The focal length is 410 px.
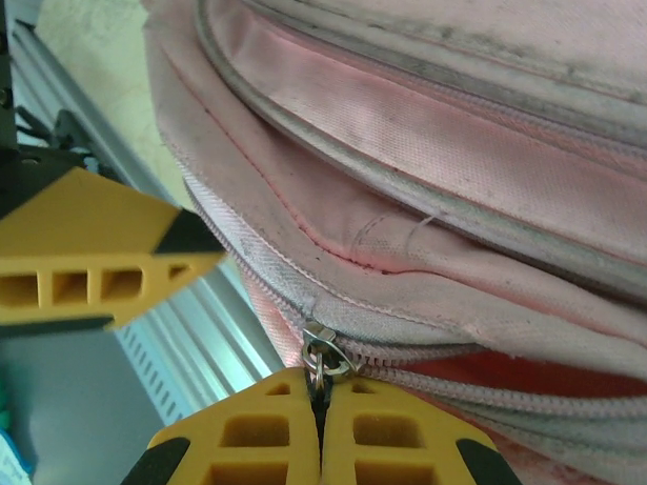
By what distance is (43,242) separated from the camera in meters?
0.113

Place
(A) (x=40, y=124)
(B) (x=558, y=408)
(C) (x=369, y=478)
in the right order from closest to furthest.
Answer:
(C) (x=369, y=478)
(B) (x=558, y=408)
(A) (x=40, y=124)

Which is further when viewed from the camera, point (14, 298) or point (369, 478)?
point (14, 298)

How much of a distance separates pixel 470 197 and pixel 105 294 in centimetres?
10.9

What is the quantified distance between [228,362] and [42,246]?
0.209m

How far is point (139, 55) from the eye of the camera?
0.366 metres

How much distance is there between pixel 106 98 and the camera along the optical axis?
15.88 inches

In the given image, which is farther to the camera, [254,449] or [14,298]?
[14,298]

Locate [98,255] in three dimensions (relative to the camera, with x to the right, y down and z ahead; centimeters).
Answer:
(-6.4, 0.4, 11.6)

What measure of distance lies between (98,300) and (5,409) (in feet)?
2.082

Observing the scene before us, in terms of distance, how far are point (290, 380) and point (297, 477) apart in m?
0.029

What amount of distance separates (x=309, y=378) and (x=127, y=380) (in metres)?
0.374

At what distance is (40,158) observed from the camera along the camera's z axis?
0.133 metres

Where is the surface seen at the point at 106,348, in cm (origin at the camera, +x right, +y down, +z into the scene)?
(-22.0, 10.8, 41.6)

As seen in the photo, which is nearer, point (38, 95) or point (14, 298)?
point (14, 298)

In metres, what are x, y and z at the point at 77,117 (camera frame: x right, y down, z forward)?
(-0.266, -0.135, 0.441)

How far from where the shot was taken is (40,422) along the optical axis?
520 millimetres

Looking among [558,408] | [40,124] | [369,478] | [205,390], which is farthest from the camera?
[40,124]

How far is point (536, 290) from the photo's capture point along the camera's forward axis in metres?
0.107

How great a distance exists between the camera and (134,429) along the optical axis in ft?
1.271

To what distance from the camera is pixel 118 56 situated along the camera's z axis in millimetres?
389

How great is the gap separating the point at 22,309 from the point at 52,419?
20.03 inches

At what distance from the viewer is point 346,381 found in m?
0.084
